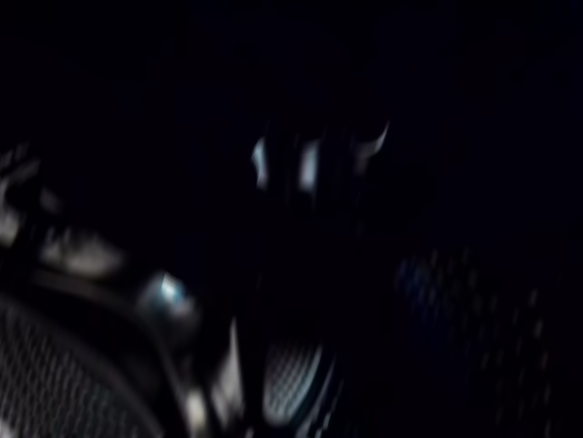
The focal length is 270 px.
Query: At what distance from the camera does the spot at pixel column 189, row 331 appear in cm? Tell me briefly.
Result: Approximately 6.2 cm.
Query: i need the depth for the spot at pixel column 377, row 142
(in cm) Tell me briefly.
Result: Estimated at 7.2 cm.
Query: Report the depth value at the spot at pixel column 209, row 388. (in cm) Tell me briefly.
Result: 6.1 cm.
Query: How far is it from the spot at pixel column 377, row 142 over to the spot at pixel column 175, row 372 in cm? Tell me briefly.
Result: Approximately 7.4 cm.
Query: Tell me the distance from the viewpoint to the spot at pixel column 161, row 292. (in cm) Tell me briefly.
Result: 6.2 cm, roughly.
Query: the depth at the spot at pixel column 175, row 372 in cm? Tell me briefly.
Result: It's roughly 6.0 cm from the lens.
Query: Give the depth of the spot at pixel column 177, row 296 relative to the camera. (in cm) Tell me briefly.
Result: It's 6.4 cm away.
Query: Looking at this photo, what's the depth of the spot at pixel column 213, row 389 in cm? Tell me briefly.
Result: That's 6.2 cm.
